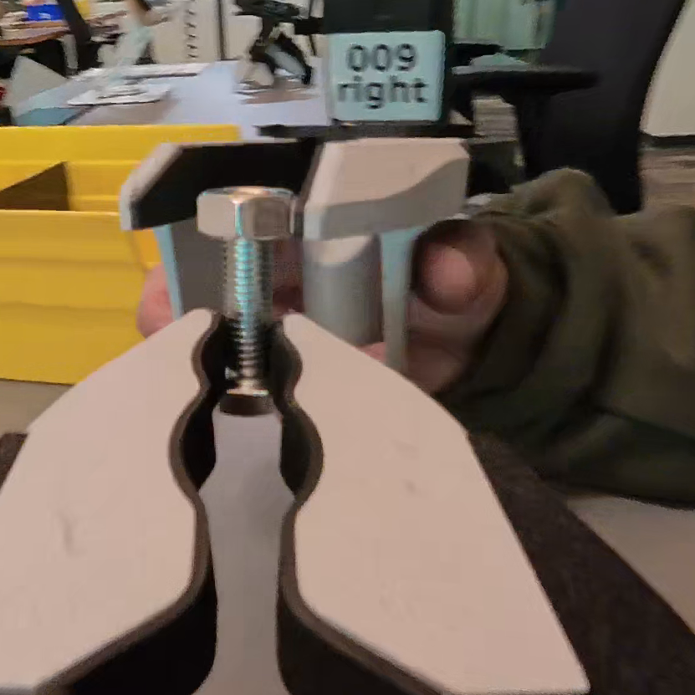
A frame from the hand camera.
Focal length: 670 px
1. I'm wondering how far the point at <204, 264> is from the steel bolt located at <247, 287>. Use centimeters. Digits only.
5
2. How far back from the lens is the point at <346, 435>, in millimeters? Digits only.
94
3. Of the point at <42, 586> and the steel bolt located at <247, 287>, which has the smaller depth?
point at <42, 586>
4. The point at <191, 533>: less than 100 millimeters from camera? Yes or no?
Yes.
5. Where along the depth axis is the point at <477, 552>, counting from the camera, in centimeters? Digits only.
8
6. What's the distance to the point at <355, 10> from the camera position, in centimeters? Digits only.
24
